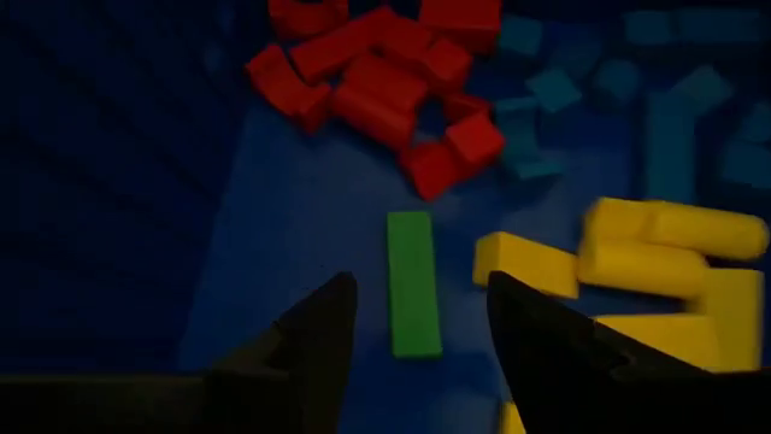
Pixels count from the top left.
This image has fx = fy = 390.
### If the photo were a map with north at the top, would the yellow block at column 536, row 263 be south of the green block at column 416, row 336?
no

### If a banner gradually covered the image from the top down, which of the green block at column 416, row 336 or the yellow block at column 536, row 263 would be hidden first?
the yellow block

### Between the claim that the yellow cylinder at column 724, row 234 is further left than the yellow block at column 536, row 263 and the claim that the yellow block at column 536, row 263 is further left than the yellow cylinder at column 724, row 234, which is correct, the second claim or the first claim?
the second claim

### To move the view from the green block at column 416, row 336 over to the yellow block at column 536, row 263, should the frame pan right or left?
right

